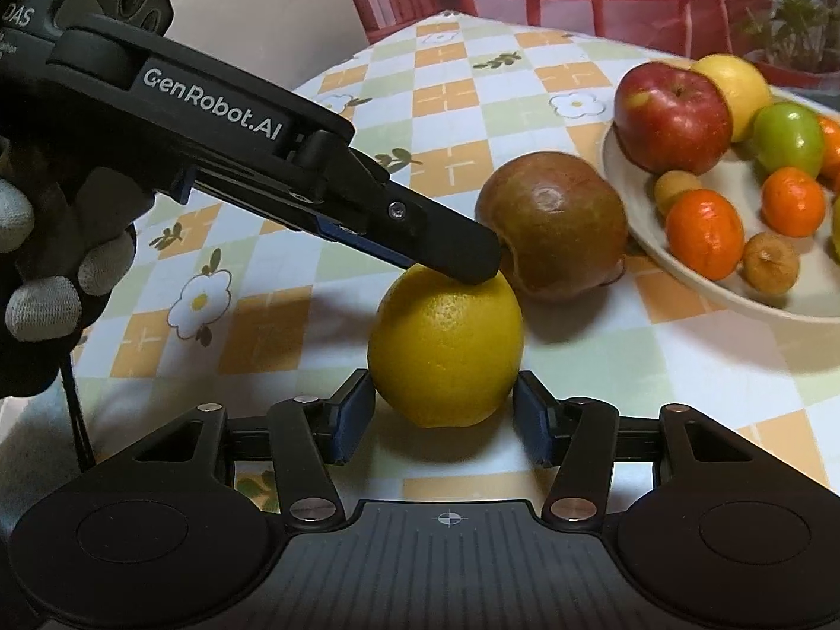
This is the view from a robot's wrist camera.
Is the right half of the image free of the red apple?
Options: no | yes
no
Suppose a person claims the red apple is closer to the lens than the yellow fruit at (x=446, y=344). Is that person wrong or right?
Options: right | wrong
wrong
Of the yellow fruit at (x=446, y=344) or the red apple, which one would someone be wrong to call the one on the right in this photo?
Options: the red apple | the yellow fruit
the yellow fruit
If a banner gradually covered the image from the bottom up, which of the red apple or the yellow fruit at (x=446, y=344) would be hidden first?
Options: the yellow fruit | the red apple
the yellow fruit
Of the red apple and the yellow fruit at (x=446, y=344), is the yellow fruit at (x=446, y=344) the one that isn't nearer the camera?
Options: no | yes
no
